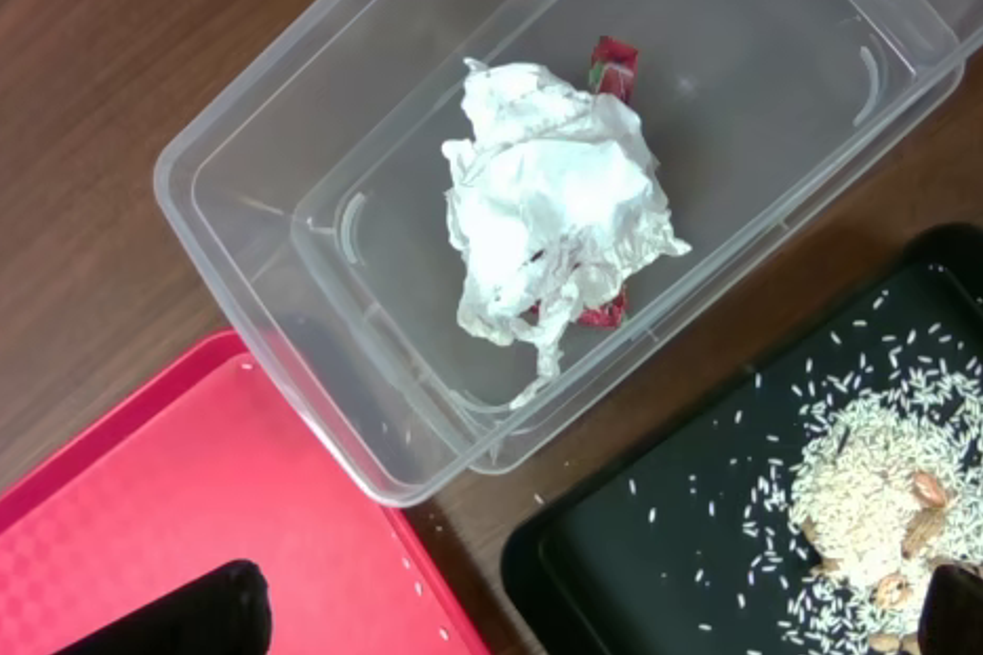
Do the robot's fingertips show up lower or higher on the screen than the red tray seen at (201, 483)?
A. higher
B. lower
B
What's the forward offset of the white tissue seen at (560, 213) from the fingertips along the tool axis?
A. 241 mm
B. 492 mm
A
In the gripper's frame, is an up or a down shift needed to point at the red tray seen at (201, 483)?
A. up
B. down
B
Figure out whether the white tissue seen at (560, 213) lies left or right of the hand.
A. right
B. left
B
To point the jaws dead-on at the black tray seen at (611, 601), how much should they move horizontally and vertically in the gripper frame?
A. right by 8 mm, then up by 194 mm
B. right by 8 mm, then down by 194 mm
B
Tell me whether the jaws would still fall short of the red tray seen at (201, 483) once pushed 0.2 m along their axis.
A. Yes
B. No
A
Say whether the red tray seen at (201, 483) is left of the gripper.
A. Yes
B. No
A
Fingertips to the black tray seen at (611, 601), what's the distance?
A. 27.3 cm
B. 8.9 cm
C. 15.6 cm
A
